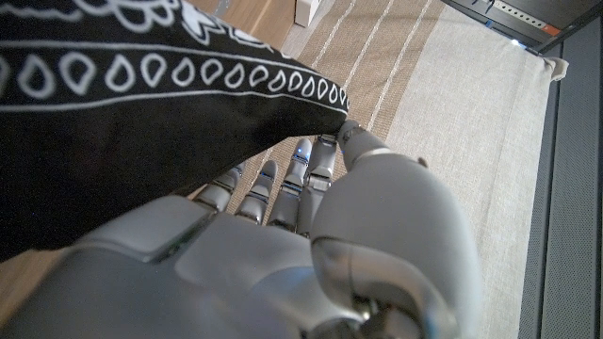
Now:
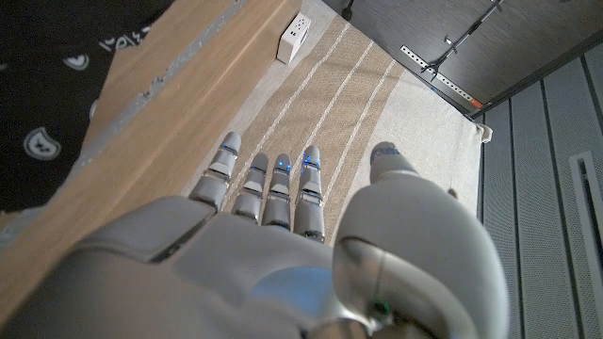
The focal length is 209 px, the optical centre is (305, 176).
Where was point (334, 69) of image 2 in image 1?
[359, 22]
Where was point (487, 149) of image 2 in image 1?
[562, 86]
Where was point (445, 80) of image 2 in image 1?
[506, 7]
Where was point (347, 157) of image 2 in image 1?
[376, 120]
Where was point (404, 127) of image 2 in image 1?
[445, 77]
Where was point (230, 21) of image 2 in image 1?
out of view
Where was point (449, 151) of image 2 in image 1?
[504, 97]
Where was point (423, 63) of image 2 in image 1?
out of view
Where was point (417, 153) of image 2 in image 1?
[461, 105]
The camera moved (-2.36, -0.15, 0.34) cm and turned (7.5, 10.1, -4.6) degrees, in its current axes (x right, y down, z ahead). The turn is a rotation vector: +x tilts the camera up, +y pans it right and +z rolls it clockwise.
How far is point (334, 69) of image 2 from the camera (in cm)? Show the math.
Same point in image 1: (359, 22)
Lens distortion: small, but non-square pixels can throw off triangulation
Depth ≈ 73.6 cm
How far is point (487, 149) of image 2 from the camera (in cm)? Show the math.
Same point in image 1: (562, 86)
Lens distortion: small, but non-square pixels can throw off triangulation
Depth ≈ 160.1 cm
